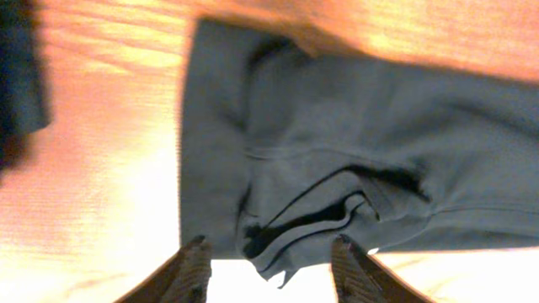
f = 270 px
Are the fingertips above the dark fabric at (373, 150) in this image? no
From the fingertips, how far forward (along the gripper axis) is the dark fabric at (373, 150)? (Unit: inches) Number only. 6.4
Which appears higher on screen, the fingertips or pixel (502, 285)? the fingertips
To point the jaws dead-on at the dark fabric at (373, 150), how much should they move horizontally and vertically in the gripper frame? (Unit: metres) 0.097 right and 0.040 down
